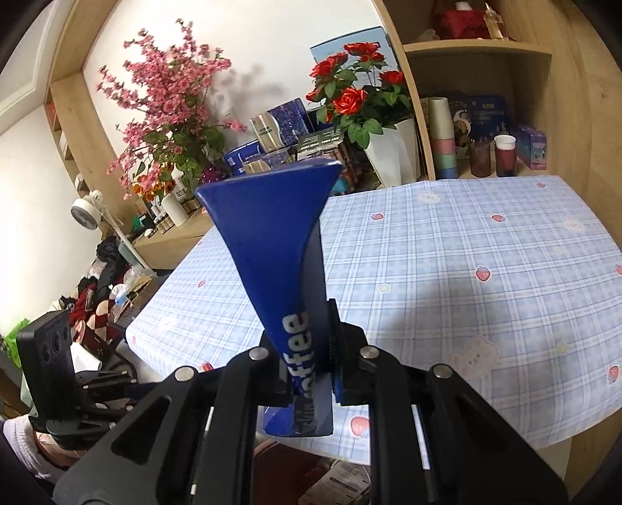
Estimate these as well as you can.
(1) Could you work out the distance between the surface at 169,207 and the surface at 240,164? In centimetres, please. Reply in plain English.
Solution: My estimate is 51.4 centimetres.
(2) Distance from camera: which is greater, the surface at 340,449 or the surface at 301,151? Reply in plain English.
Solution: My answer is the surface at 301,151.
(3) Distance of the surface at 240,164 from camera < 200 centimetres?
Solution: yep
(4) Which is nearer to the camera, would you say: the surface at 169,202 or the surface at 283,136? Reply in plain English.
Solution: The surface at 283,136 is closer.
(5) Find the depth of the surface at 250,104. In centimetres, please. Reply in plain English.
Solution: Roughly 93.0 centimetres from the viewpoint.
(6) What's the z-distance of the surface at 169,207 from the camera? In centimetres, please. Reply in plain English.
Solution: I'd say 118.1 centimetres.
